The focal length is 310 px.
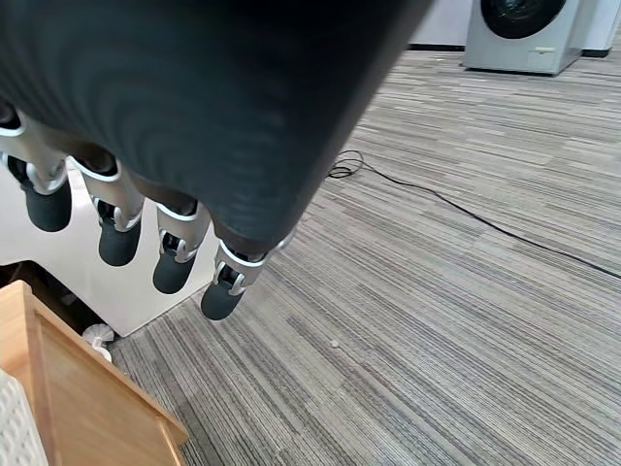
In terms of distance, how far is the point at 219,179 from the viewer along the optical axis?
2.67 inches

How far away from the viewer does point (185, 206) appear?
0.096 m

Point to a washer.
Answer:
(519, 34)

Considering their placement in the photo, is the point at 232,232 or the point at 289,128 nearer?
the point at 289,128

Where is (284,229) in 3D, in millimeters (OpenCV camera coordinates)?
(-3, -5, 81)

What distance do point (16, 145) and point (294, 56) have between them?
0.079 metres

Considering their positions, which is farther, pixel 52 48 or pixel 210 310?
pixel 210 310

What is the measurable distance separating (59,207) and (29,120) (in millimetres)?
57

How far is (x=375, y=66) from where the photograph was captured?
53 millimetres

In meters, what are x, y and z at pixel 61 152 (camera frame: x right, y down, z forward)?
(-0.067, -0.027, 0.088)

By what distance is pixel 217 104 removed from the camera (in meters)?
0.056

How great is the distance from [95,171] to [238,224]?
0.173 ft

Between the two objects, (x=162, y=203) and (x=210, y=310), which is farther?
(x=210, y=310)

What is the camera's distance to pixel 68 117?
65 millimetres

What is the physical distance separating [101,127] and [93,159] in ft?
0.101

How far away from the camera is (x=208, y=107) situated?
0.056m

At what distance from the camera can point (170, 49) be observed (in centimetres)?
5.0

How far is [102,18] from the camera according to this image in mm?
48
